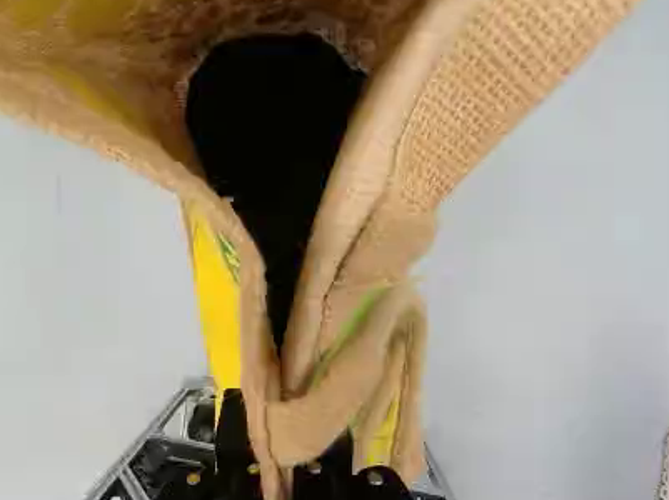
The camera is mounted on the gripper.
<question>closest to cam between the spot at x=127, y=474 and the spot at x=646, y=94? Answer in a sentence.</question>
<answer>The closer one is the spot at x=127, y=474.</answer>
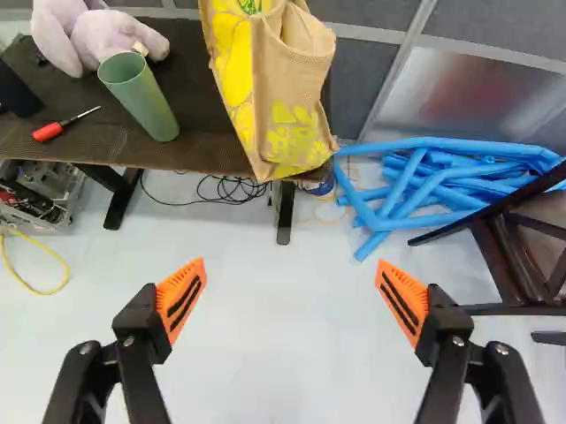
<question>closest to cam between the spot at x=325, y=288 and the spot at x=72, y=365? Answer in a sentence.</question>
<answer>The closer one is the spot at x=72, y=365.</answer>
